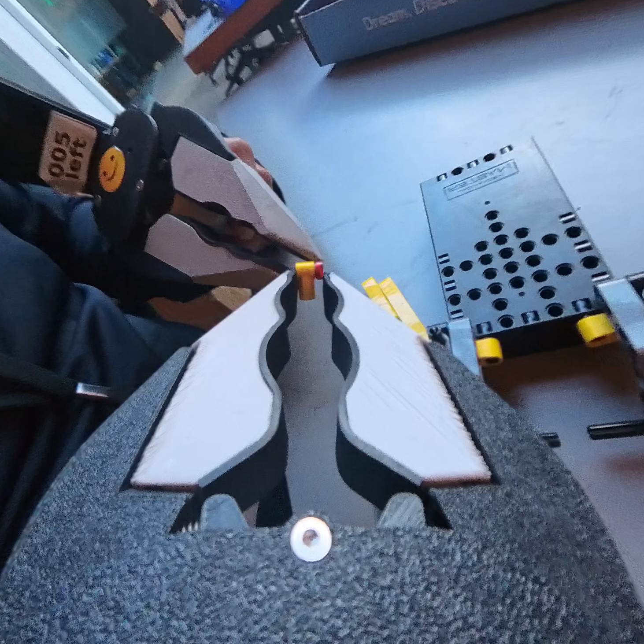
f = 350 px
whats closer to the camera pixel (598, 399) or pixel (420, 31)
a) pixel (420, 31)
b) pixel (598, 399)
b

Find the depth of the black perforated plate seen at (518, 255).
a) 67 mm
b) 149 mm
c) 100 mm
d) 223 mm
b

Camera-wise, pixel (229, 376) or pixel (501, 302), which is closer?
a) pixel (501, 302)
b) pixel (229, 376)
b

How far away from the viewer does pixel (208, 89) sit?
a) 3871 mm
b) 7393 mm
a

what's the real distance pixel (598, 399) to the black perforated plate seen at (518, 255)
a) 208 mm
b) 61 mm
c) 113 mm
b

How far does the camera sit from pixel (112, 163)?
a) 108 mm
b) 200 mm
b

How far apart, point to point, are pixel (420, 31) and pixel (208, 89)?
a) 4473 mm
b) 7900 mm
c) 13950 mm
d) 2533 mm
a

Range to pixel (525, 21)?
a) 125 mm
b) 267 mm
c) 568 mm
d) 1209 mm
b

